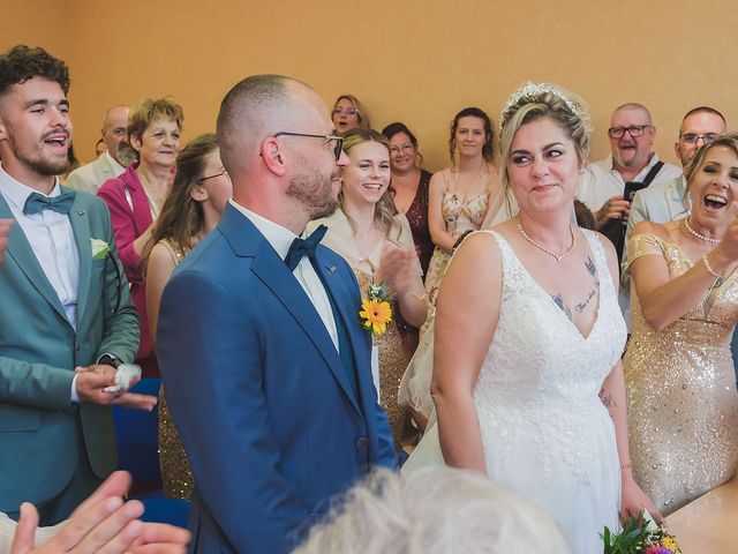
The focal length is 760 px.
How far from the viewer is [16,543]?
1.06 meters

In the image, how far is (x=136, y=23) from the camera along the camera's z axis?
847 cm

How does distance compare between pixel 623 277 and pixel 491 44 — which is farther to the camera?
pixel 491 44

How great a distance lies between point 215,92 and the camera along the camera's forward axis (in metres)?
7.80

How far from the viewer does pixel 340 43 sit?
6.69 m

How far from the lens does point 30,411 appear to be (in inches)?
82.7

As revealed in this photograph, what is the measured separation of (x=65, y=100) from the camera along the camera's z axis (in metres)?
2.34

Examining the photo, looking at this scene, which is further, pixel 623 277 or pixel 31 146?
pixel 623 277

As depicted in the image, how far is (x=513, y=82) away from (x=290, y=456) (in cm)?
471

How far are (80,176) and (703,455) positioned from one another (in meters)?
4.10

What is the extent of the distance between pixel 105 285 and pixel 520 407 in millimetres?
1322

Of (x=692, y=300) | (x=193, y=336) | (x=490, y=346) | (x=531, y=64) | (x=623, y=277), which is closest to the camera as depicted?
(x=193, y=336)

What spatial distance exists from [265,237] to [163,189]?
2.70 m

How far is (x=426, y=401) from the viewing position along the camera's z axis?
3.03 m

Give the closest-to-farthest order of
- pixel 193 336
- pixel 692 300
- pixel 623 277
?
pixel 193 336 → pixel 692 300 → pixel 623 277

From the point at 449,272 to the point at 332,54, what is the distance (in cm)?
524

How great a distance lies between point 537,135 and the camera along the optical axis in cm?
201

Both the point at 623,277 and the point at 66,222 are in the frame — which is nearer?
the point at 66,222

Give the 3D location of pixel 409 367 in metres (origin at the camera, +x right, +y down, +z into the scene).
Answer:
(0.18, 0.39, 3.27)

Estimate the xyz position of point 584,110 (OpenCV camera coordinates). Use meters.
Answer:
(0.59, -0.46, 2.07)

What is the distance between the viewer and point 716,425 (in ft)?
8.28

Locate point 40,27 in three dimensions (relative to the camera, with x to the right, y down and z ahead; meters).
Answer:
(-3.88, -2.95, 8.95)

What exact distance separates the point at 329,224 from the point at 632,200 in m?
1.91
